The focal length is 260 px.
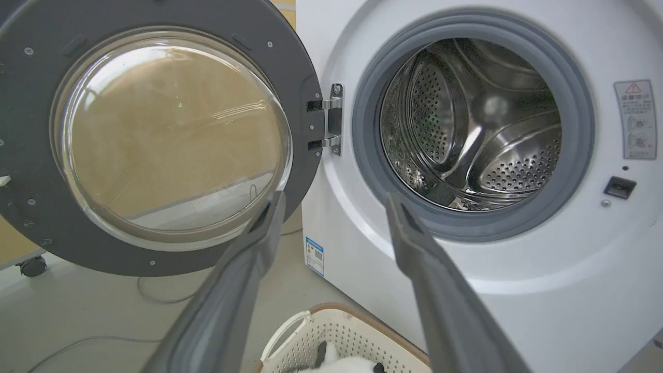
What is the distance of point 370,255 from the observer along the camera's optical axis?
55.8cm

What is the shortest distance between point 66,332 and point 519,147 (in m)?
1.234

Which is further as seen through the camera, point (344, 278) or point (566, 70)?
point (344, 278)

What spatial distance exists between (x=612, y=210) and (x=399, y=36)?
35.6 cm

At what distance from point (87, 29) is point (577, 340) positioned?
2.389ft

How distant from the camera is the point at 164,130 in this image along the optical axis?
1.106 feet

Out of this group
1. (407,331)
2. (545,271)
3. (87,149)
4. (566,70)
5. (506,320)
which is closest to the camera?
(566,70)

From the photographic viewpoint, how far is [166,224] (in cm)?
37.9

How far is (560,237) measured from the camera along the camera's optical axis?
0.322 m

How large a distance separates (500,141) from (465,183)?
15.4cm

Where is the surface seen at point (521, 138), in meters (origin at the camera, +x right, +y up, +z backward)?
(0.479, 0.120, -0.625)

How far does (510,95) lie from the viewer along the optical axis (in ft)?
1.999

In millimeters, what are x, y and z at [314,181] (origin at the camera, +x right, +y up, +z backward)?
(-38, 9, -602)

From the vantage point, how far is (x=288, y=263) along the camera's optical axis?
82.4 cm

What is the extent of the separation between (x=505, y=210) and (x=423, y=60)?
0.535 meters

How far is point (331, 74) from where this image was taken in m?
0.481

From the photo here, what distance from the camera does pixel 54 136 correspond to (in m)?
0.281

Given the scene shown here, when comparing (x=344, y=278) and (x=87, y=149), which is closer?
(x=87, y=149)

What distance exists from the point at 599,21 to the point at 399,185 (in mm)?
364

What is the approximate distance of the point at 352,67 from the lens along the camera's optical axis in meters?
0.450

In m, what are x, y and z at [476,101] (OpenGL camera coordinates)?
(0.386, 0.224, -0.664)

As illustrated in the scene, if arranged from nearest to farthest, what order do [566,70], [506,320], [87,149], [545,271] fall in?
[566,70] < [87,149] < [545,271] < [506,320]

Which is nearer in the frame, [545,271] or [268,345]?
[545,271]
